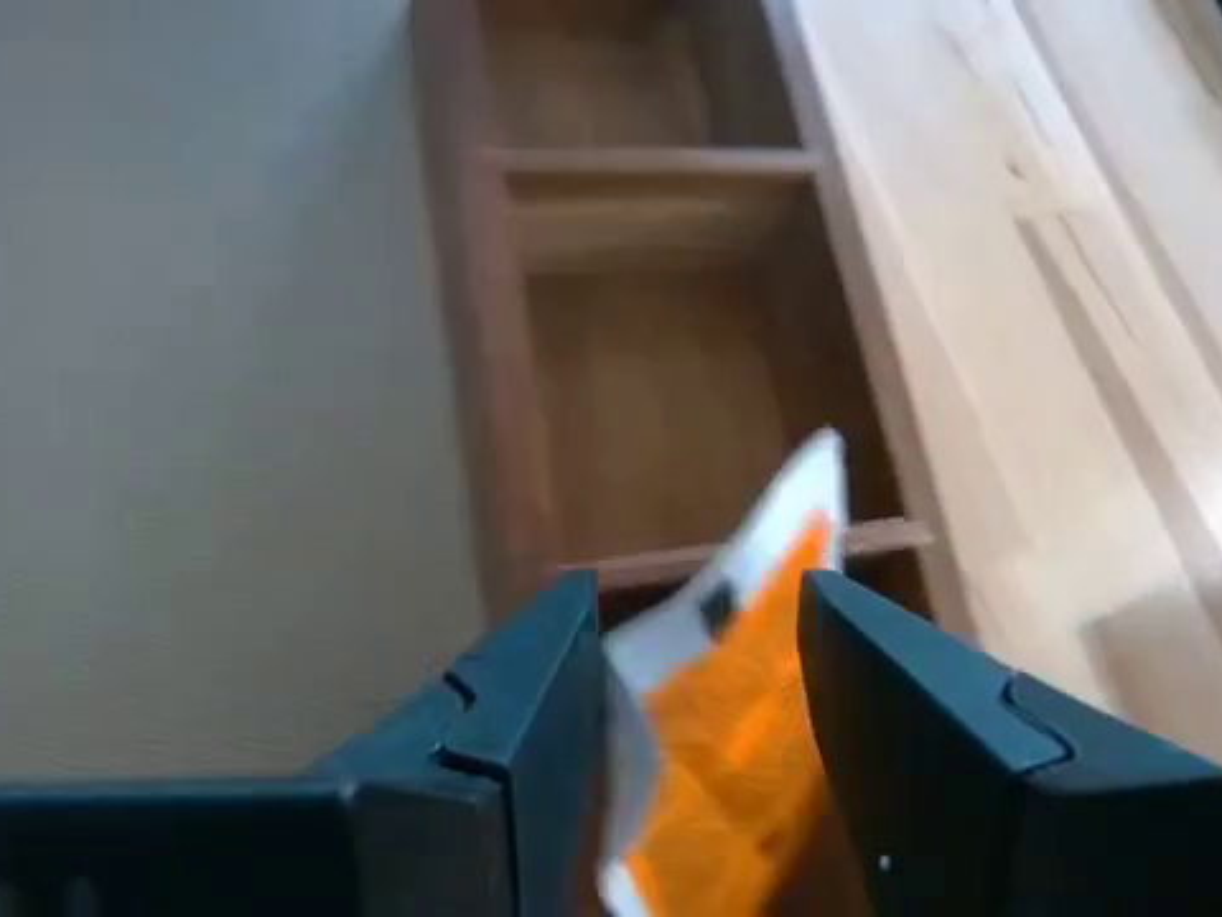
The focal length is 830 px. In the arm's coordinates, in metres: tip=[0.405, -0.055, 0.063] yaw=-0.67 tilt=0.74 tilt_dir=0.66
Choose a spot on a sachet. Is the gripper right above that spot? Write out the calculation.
Sachet: pixel (785, 523)
Where the gripper would land: (705, 606)
Offset right in the image ≈ 0.013 m
Offset up in the image ≈ 0.013 m
Image right, in the arm's axes = (cos(yaw), sin(yaw)) = (cos(-0.67), sin(-0.67)) = (0.784, -0.621)
Image up, in the arm's axes = (-sin(yaw), cos(yaw)) = (0.621, 0.784)
Move = offset right × image right + offset up × image up = 0.013 × (0.784, -0.621) + 0.013 × (0.621, 0.784) = (0.018, 0.002) m
New position = tip + move = (0.405, -0.055) + (0.018, 0.002) = (0.423, -0.053) m
Distance to move = √(0.018² + 0.002²) = 0.018 m
Lined up (within 0.02 m)? 0.018 < 0.02, so yes
